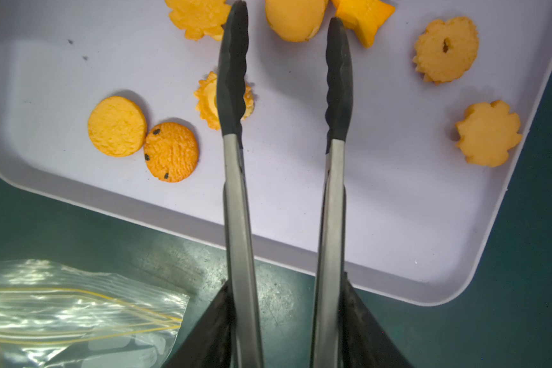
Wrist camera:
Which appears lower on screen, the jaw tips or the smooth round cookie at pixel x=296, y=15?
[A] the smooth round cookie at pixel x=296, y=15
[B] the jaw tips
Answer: [B] the jaw tips
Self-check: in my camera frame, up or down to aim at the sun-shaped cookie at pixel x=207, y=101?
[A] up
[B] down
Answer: [A] up
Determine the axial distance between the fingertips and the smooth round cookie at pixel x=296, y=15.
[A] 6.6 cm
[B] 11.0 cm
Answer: [B] 11.0 cm
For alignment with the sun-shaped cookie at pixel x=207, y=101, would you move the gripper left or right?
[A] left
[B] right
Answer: [A] left
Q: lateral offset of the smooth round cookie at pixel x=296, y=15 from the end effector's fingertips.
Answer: 0.7 cm to the right
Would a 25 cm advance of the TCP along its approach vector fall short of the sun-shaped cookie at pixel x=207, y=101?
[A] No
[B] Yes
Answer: [A] No
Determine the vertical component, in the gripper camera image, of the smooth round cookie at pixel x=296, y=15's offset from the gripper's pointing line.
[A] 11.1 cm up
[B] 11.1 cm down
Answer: [A] 11.1 cm up
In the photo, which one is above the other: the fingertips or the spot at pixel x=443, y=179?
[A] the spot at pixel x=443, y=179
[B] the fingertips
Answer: [A] the spot at pixel x=443, y=179
